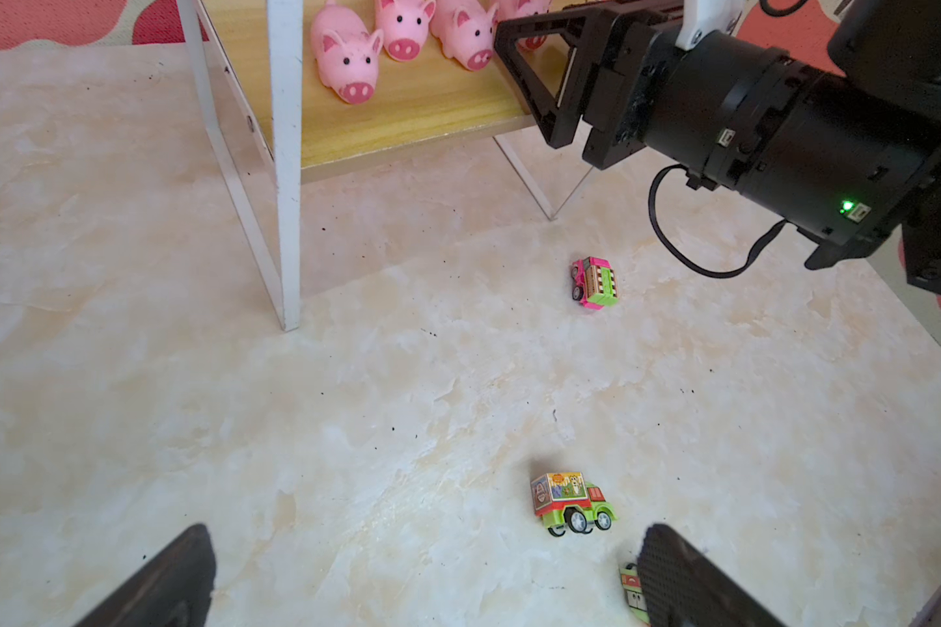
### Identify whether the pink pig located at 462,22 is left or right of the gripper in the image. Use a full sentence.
Relative to the gripper, the pink pig located at 462,22 is on the right.

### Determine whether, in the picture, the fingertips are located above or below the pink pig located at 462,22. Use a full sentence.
In the picture, the fingertips are below the pink pig located at 462,22.

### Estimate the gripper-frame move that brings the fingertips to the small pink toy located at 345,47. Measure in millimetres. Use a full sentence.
The move that takes the tool tip to the small pink toy located at 345,47, in its own frame, is 38 mm left, 93 mm up and 180 mm forward.

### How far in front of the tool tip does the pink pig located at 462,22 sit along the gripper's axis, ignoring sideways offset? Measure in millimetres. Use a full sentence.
Moving straight along its axis, the tool tip reaches the level of the pink pig located at 462,22 after 227 mm.

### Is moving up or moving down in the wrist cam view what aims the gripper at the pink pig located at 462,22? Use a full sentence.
Aiming the end effector at the pink pig located at 462,22 requires, in the camera image, a move up.

